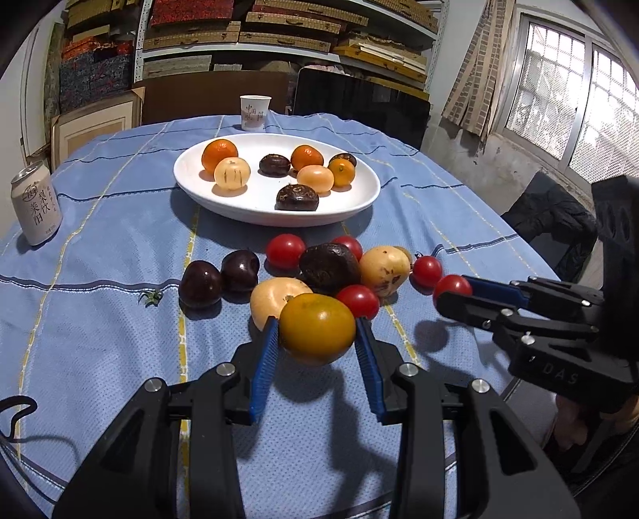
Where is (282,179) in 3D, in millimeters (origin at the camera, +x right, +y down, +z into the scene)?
(-43, -109, 305)

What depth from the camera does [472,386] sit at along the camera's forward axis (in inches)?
2.49

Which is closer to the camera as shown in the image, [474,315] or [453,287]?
[474,315]

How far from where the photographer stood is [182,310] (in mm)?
151

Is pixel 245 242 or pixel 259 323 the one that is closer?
pixel 259 323

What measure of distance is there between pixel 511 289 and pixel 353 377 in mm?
124

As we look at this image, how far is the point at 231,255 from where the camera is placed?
6.69 inches

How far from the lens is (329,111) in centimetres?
122.9

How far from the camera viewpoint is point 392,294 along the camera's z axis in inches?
7.93

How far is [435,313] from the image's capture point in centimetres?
19.2

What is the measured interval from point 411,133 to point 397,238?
65.13 inches

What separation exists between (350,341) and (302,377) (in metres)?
0.046

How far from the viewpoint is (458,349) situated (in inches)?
6.50

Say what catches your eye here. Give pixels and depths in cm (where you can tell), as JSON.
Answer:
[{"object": "yellow-orange tomato", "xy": [316, 327], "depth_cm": 10.6}, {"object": "white plate", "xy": [362, 206], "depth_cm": 22.9}, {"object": "blue tablecloth", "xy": [100, 319]}]

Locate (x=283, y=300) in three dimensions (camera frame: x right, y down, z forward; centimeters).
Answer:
(-1.8, 2.1, 13.8)

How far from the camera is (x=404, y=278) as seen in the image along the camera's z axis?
0.185m

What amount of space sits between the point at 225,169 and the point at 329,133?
423mm

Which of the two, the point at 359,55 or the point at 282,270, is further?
the point at 359,55
